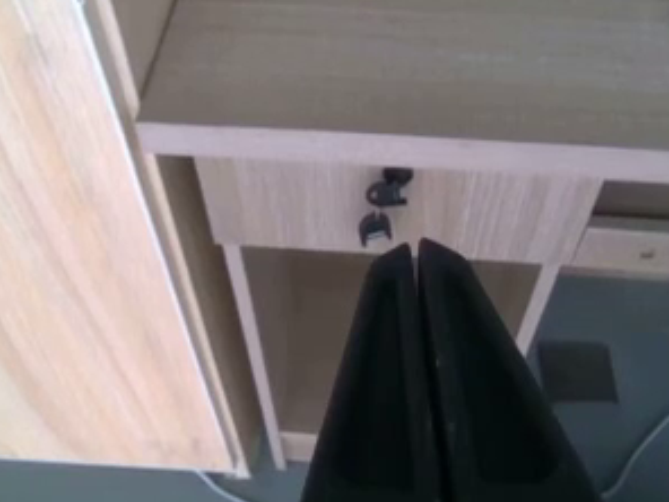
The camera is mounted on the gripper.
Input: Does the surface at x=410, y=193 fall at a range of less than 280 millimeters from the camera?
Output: no
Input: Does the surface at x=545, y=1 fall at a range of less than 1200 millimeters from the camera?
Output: yes
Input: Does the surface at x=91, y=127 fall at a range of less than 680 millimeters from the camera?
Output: yes
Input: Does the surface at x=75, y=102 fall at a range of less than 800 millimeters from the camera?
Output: yes
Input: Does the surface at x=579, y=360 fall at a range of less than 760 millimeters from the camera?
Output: no
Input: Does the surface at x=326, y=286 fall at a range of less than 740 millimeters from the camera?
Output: no
